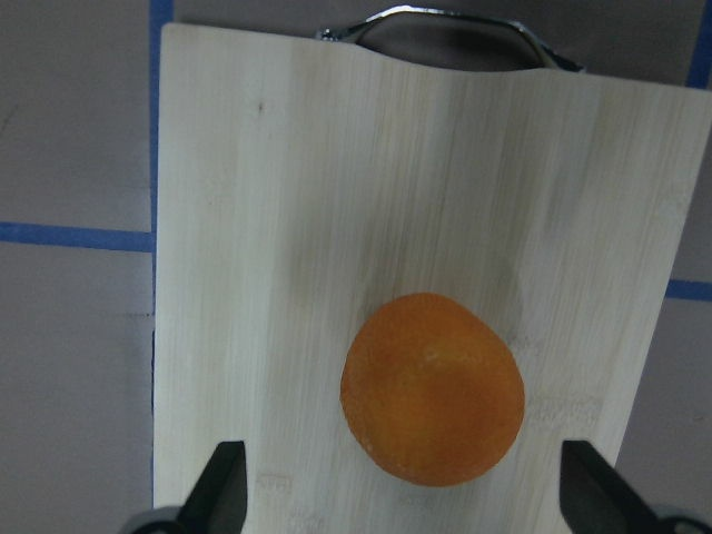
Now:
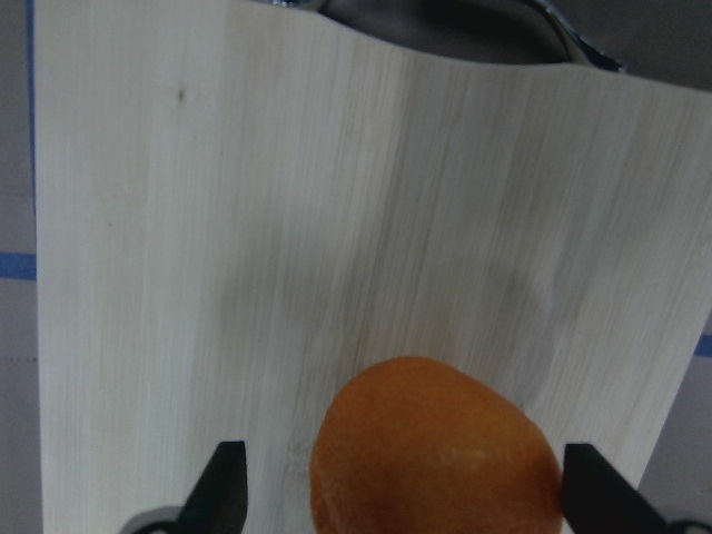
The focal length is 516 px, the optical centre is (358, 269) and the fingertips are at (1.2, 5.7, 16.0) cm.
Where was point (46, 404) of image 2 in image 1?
[158, 346]
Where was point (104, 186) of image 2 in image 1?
[205, 175]
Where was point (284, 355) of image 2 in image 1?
[337, 300]
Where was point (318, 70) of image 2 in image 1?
[357, 84]
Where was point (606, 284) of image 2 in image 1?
[587, 235]
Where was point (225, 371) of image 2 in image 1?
[293, 313]
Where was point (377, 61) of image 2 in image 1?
[399, 75]
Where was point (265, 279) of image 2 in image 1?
[322, 242]
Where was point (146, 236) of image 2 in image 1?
[235, 211]
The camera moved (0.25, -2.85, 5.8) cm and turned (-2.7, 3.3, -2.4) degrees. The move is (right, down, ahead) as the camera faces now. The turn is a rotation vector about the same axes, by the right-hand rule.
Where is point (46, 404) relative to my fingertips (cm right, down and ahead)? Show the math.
Same point in image 1: (158, 346)
Lens distortion: small
With the camera's turn undone = (158, 346) rotated by (2.7, -3.3, 2.4) degrees = (122, 314)
Parallax in y = 314 − 404 = -90 px
Pixels from centre = 314 − 269 = 45 px
Depth = (focal length × move down − pixels from centre × move ahead) / parallax = (516 × (-2.85) − 45 × 5.8) / (-90) = (-1470.6 − 261) / (-90) = -1731.6 / (-90) = 19.2 cm
Right of the camera = (x − centre x) × depth / focal length = (46 − 358) × 19.2 / 516 = -11.6 cm
Down from the camera = (y − centre y) × depth / focal length = (404 − 269) × 19.2 / 516 = 5.0 cm
From the fingertips = (right, down, depth) − fingertips = (-11.6, 5.0, 19.2) − (1.2, 5.7, 16.0) = (-12.8, -0.7, 3.2) cm
Is that point where the fingertips would close? no
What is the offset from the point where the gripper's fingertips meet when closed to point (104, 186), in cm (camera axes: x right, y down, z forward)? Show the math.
Same point in image 1: (205, 175)
Lens distortion: small
With the camera's turn undone = (205, 175) rotated by (2.7, -3.3, 2.4) degrees = (175, 140)
Parallax in x = 175 − 104 = 71 px
Pixels from centre = 175 − 358 = -183 px
Depth = (focal length × move right − pixels from centre × move ahead) / parallax = (516 × 0.25 − (-183) × 5.8) / 71 = (129 − (-1061.4)) / 71 = 1190.4 / 71 = 16.8 cm
Right of the camera = (x − centre x) × depth / focal length = (104 − 358) × 16.8 / 516 = -8.3 cm
Down from the camera = (y − centre y) × depth / focal length = (186 − 269) × 16.8 / 516 = -2.7 cm
From the fingertips = (right, down, depth) − fingertips = (-8.3, -2.7, 16.8) − (1.2, 5.7, 16.0) = (-9.5, -8.4, 0.8) cm
Is that point where the fingertips would close? no
